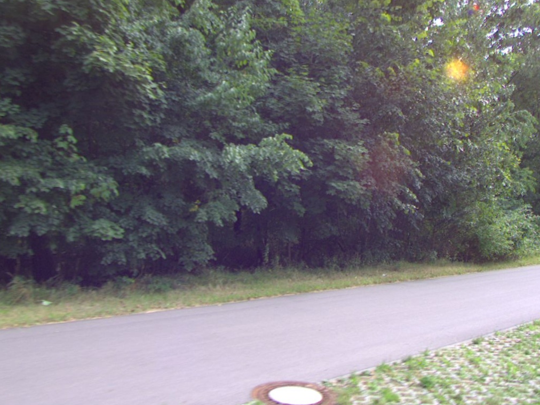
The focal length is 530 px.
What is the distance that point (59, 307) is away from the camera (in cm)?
780

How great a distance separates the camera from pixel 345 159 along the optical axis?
42.0ft

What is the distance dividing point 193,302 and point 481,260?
1287cm

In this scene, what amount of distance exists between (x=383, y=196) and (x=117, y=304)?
836 cm

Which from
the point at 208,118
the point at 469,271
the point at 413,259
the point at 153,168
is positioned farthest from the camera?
the point at 413,259

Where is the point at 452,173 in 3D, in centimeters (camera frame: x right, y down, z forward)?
(516, -79, 1549)

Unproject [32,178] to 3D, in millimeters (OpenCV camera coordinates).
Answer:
(-3992, -394, 8686)

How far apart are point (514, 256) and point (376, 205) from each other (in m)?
8.14

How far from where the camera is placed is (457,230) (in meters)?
19.1

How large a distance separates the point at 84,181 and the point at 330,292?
5.10 metres

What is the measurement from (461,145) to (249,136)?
7107 millimetres

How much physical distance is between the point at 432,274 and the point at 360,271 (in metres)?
1.93

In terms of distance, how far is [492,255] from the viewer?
17.4 meters

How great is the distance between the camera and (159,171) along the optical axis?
34.1ft

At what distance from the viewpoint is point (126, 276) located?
1090cm

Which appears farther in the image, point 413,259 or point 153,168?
point 413,259

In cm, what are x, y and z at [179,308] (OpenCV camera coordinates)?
(-143, 160, 821)

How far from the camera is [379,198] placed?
52.4 ft

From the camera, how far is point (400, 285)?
11829mm

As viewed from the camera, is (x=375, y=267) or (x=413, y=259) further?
(x=413, y=259)

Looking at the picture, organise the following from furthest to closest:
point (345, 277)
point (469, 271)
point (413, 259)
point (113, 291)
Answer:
point (413, 259) → point (469, 271) → point (345, 277) → point (113, 291)

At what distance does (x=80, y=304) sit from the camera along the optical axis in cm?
812
